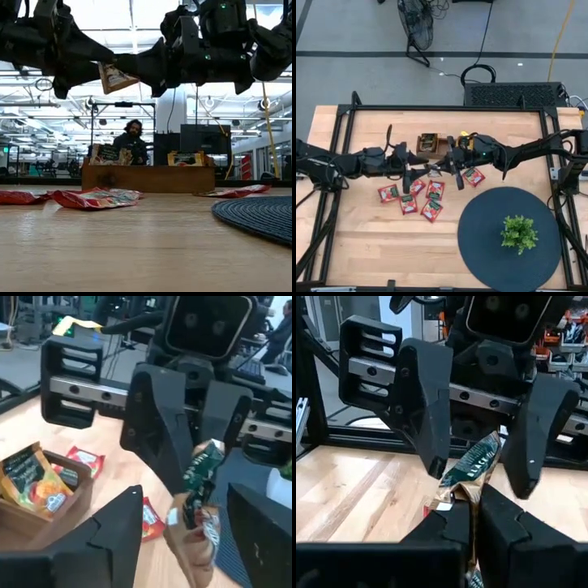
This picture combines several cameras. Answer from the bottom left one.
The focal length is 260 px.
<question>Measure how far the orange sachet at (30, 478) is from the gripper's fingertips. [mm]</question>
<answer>Approximately 244 mm.</answer>
